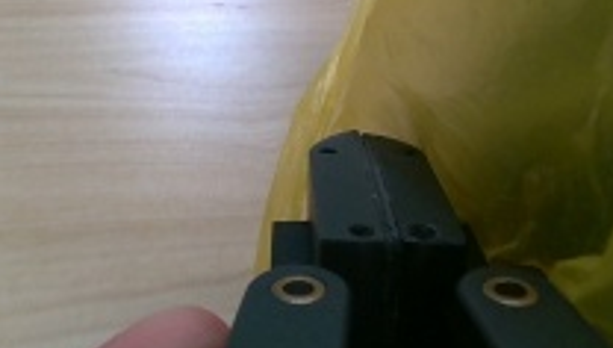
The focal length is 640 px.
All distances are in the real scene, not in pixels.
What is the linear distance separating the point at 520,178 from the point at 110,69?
0.181 meters

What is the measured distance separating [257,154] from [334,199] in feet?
0.445

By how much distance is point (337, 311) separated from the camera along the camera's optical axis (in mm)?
69

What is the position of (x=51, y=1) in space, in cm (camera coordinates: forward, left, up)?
(26.6, 10.8, 7.3)

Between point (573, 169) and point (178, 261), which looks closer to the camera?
point (573, 169)

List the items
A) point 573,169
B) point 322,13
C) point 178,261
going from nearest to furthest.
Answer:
point 573,169, point 178,261, point 322,13

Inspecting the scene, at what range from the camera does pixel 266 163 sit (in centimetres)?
22.5

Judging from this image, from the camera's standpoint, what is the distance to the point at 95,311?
0.175 meters

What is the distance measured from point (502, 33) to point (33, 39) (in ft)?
0.676

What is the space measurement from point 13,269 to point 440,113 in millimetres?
129

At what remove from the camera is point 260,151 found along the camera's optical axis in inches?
9.00

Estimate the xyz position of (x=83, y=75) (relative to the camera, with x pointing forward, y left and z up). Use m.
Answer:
(0.238, 0.084, 0.037)

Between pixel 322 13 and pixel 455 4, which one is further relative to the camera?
pixel 322 13

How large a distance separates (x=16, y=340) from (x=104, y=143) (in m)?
0.074

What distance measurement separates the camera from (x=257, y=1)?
0.296m

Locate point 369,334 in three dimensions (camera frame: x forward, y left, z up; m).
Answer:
(0.084, -0.008, -0.021)

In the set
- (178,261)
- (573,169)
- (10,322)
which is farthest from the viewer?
(178,261)

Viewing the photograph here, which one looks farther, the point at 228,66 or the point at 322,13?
the point at 322,13

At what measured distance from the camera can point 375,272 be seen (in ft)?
0.272

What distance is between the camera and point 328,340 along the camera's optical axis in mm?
64

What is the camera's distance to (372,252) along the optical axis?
0.083 meters

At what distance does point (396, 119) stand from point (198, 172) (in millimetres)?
104

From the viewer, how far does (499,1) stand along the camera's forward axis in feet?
0.309
